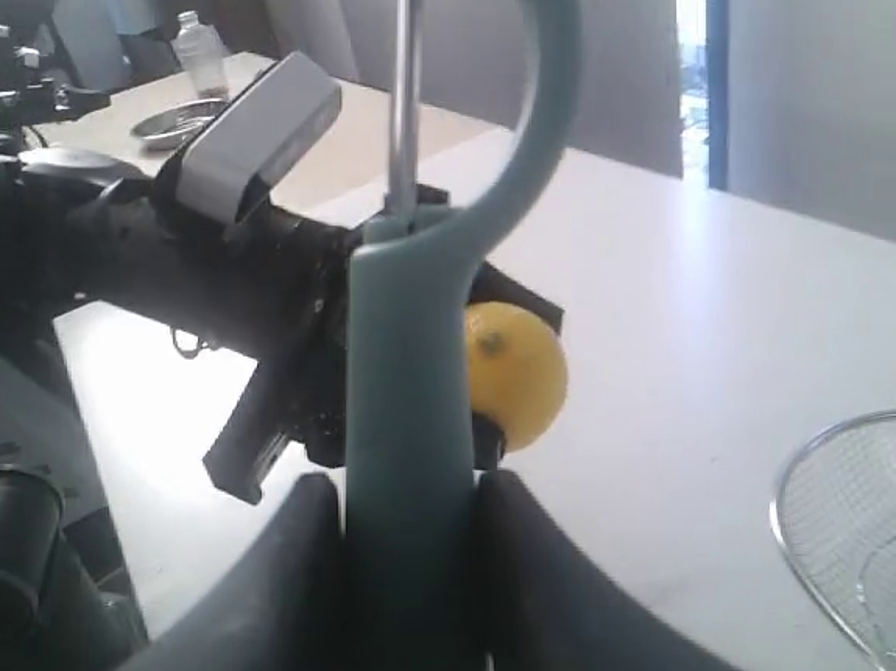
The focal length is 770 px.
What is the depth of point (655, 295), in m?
0.778
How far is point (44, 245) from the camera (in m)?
0.349
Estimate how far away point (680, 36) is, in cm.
118.6
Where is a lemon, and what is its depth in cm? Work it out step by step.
Pixel: (516, 366)
Edge pixels: (513, 305), (522, 447)
Apparent span = √((522 − 513)² + (447 − 305)²) = 142 px
Physical span ≈ 5.3 cm
Depth = focal length × physical span / apparent span = 770 × 5.3 / 142 = 28.7 cm
